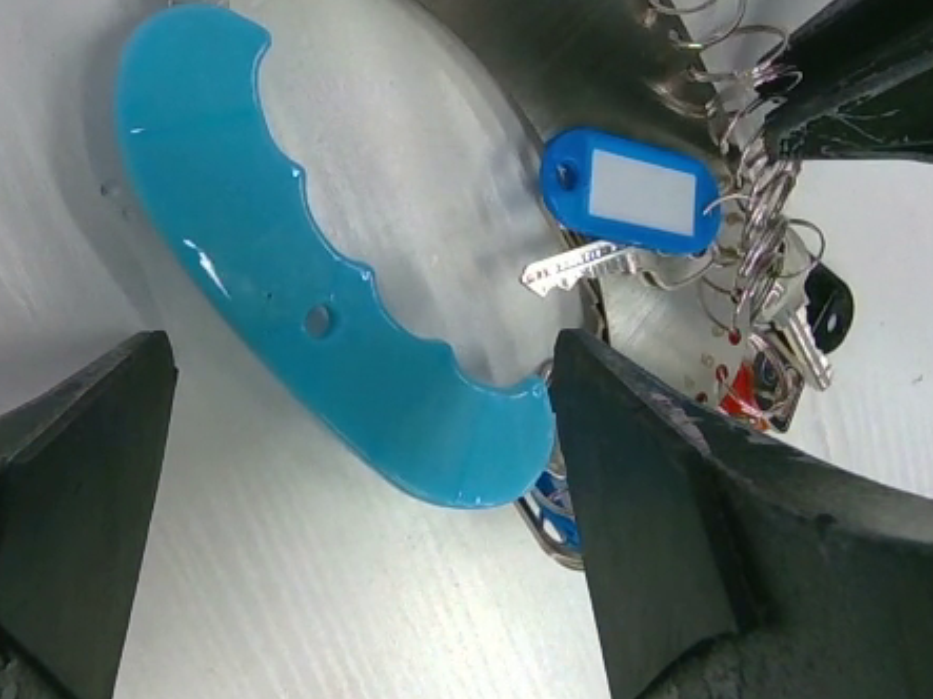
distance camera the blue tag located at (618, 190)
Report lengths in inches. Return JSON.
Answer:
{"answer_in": 6.8}
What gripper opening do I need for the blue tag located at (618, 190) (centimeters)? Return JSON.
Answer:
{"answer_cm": 2.2}
